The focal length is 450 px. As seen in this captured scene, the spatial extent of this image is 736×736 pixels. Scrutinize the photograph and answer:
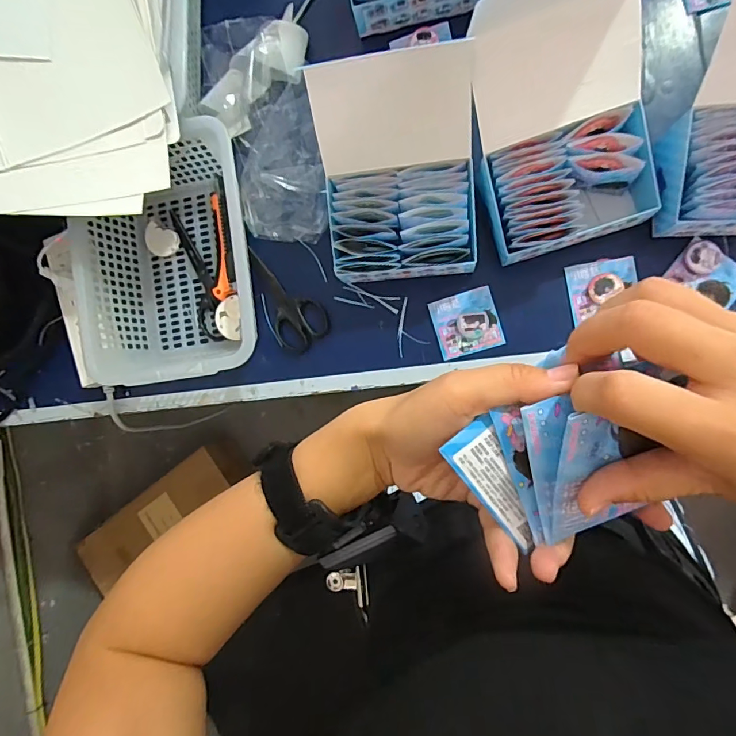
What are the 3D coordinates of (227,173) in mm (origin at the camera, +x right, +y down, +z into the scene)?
(-144, -200, 467)

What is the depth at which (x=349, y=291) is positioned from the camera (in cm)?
52.9

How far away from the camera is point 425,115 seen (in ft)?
1.388

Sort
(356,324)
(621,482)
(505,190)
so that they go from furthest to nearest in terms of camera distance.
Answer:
(356,324)
(505,190)
(621,482)

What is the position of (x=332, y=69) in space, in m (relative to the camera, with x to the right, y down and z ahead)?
(-0.032, -0.265, 0.404)

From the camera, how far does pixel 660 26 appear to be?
18.77 inches

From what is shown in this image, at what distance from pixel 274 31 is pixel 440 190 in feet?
0.852

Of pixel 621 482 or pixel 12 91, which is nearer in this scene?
pixel 621 482

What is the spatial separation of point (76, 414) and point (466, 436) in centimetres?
57.2

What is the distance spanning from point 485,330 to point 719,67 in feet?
0.962

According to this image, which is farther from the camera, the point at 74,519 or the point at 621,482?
the point at 74,519

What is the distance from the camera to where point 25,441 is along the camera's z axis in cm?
117.6

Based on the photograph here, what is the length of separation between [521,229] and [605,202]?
0.120 m

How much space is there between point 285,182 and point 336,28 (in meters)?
0.198

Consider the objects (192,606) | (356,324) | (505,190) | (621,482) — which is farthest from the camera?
(356,324)

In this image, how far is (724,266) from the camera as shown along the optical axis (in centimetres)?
45.5

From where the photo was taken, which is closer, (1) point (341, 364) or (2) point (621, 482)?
(2) point (621, 482)

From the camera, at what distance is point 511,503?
8.21 inches

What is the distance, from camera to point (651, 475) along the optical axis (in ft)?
0.591

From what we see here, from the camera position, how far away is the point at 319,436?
9.59 inches

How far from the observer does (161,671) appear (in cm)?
22.6

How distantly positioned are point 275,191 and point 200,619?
1.464ft

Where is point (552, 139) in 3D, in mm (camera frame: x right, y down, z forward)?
(175, -217, 431)
